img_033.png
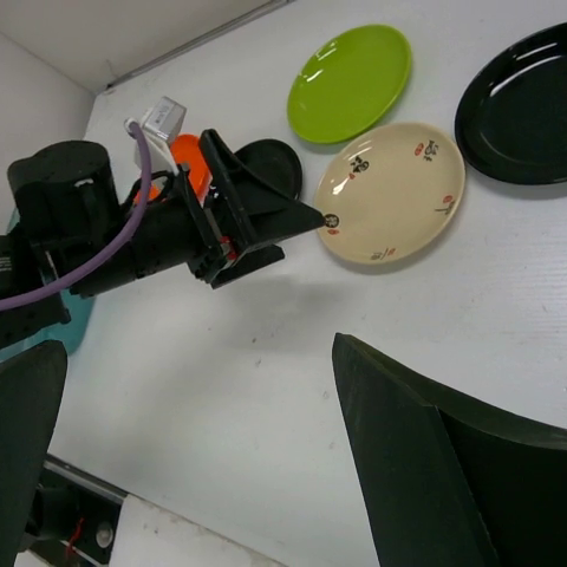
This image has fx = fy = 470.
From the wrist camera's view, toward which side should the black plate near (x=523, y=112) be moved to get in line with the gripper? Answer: Left.
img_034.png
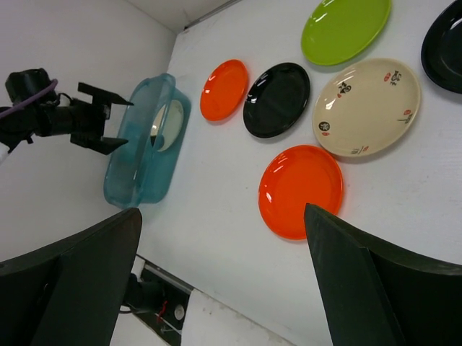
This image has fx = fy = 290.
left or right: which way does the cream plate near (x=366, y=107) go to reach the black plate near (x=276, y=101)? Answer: Left.
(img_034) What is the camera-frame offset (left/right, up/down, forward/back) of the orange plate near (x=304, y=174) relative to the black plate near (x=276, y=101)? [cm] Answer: Right 3.1 cm; down 13.8 cm; back 8.1 cm.
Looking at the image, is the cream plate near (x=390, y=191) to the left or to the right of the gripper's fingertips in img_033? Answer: Right.
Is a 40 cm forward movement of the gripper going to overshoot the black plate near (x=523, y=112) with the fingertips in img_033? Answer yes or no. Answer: Yes.
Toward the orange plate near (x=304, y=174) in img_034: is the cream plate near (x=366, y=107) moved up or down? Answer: Down.
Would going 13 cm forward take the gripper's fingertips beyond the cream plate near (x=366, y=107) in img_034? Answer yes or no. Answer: No.
